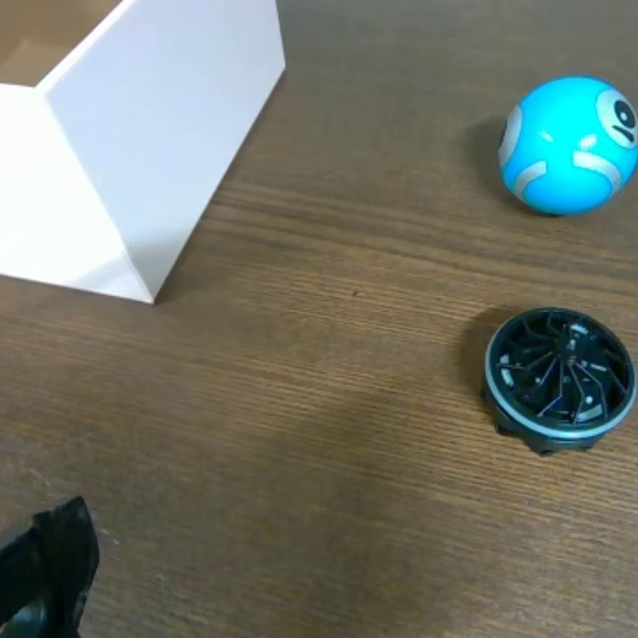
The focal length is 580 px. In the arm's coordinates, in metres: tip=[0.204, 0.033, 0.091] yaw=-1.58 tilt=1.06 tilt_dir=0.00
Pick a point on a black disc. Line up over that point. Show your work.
Black disc: at (559, 376)
Spot straight below the gripper: (378, 624)
Offset right in the picture ≈ 0.063 m
Offset up in the picture ≈ 0.075 m
Picture right, in the arm's axes = (cos(yaw), sin(yaw)) = (cos(-1.58), sin(-1.58)) = (-0.009, -1.000)
Picture up, in the arm's axes = (-sin(yaw), cos(yaw)) = (1.000, -0.009)
Move = offset right * picture right + offset up * picture up = 0.063 * (-0.009, -1.000) + 0.075 * (1.000, -0.009) = (0.074, -0.064) m
New position = tip + move = (0.204, 0.033) + (0.074, -0.064) = (0.278, -0.031) m
Length of the move = sqrt(0.074^2 + (-0.064)^2) = 0.098 m
Lined up already (within 0.02 m)? 0.098 >= 0.02, so no
